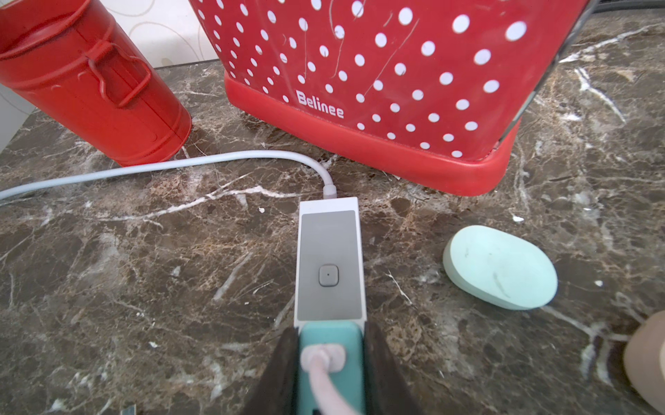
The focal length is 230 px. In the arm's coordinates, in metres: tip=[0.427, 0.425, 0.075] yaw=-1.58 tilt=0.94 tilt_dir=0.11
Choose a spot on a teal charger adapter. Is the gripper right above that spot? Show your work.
Teal charger adapter: at (329, 344)
Where the gripper would land: (332, 338)
Offset right in the picture ≈ 0.002 m
Offset up in the picture ≈ -0.001 m
Picture right, in the arm's axes = (cos(yaw), sin(yaw)) = (cos(-1.58), sin(-1.58)) = (-0.009, -1.000)
Picture up, in the arm's axes = (-sin(yaw), cos(yaw)) = (1.000, -0.009)
Move = offset right × picture right + offset up × picture up = 0.002 × (-0.009, -1.000) + (-0.001) × (1.000, -0.009) = (-0.001, -0.002) m
New position = tip + move = (0.427, 0.425) + (-0.001, -0.002) = (0.426, 0.423) m
Distance to move = √((-0.001)² + (-0.002)²) = 0.002 m
Lined up (within 0.02 m)? 0.002 < 0.02, so yes
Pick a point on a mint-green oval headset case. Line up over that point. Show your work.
Mint-green oval headset case: at (499, 267)
Where the gripper would land: (332, 338)
Offset right in the picture ≈ 0.094 m
Offset up in the picture ≈ 0.036 m
Picture right, in the arm's axes = (cos(yaw), sin(yaw)) = (cos(-1.58), sin(-1.58)) = (-0.009, -1.000)
Picture up, in the arm's axes = (-sin(yaw), cos(yaw)) = (1.000, -0.009)
Move = offset right × picture right + offset up × picture up = 0.094 × (-0.009, -1.000) + 0.036 × (1.000, -0.009) = (0.035, -0.094) m
New position = tip + move = (0.427, 0.425) + (0.035, -0.094) = (0.462, 0.331) m
Distance to move = √(0.035² + (-0.094)²) = 0.100 m
Already lined up (within 0.02 m)? 0.100 ≥ 0.02, so no
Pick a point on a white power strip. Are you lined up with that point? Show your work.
White power strip: at (328, 251)
Where the gripper would land: (332, 338)
Offset right in the picture ≈ -0.010 m
Offset up in the picture ≈ 0.046 m
Picture right, in the arm's axes = (cos(yaw), sin(yaw)) = (cos(-1.58), sin(-1.58)) = (-0.009, -1.000)
Picture up, in the arm's axes = (-sin(yaw), cos(yaw)) = (1.000, -0.009)
Move = offset right × picture right + offset up × picture up = -0.010 × (-0.009, -1.000) + 0.046 × (1.000, -0.009) = (0.046, 0.010) m
New position = tip + move = (0.427, 0.425) + (0.046, 0.010) = (0.473, 0.435) m
Distance to move = √(0.046² + 0.010²) = 0.047 m
Lined up (within 0.02 m)? 0.047 ≥ 0.02, so no
